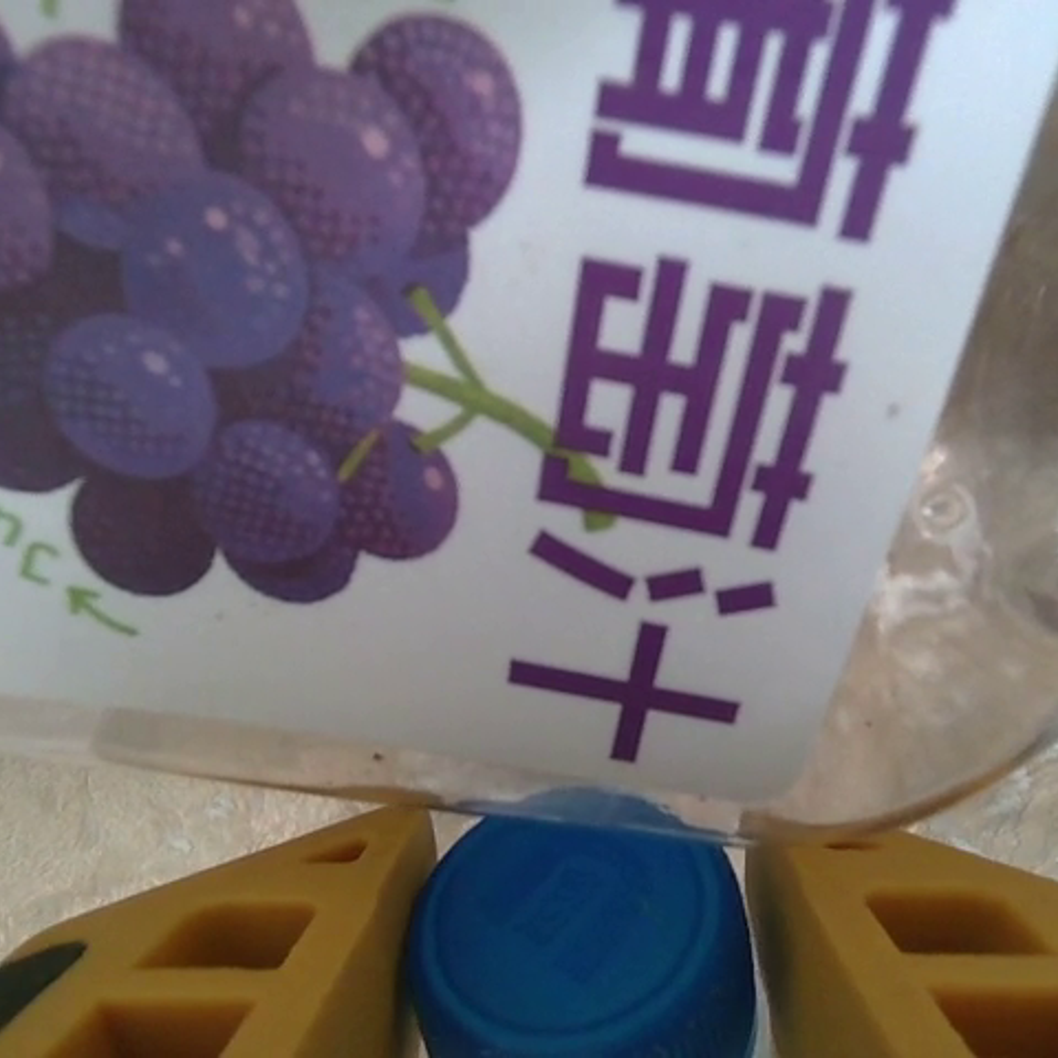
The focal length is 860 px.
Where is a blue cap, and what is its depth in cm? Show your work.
Location: (576, 937)
Edges: (408, 937), (750, 937)
Span in pixels = 750 - 408 = 342 px
True span ~ 3.1 cm
Distance = focal length * true span / span in pixels = 860 * 3.1 / 342 = 7.8 cm
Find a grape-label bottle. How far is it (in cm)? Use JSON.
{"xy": [433, 378], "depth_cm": 4.3}
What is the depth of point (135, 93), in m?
0.04
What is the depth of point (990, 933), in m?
0.07
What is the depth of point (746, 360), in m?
0.04
